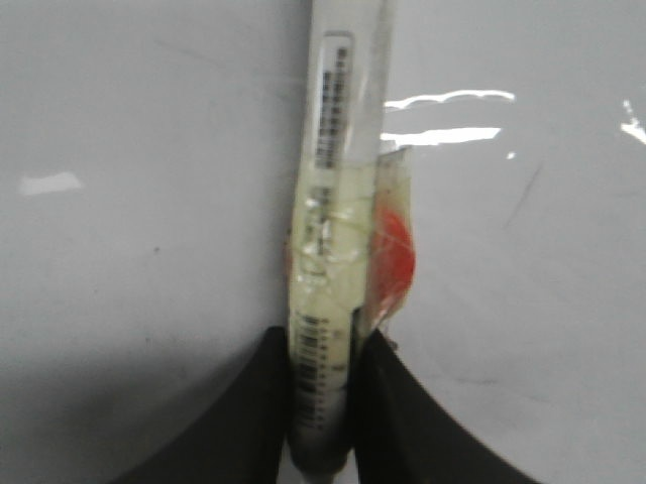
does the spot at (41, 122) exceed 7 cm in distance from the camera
yes

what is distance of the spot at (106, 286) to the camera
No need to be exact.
~12 cm

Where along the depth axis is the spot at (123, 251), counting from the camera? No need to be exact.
~12 cm

